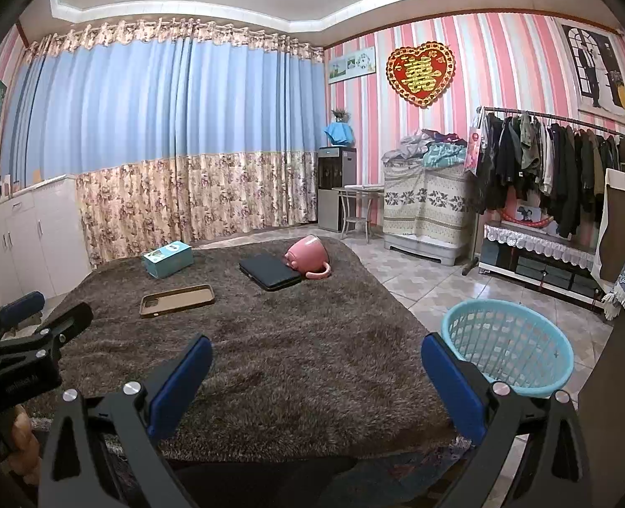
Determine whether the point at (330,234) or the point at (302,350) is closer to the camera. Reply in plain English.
The point at (302,350) sits closer.
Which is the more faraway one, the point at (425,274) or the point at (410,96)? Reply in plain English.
The point at (410,96) is the farther one.
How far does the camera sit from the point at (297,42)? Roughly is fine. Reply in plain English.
256 cm from the camera.
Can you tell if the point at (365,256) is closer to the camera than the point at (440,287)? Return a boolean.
false
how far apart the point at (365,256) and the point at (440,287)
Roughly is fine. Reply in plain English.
About 77 cm.
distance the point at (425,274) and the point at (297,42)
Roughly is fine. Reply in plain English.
roughly 326 cm
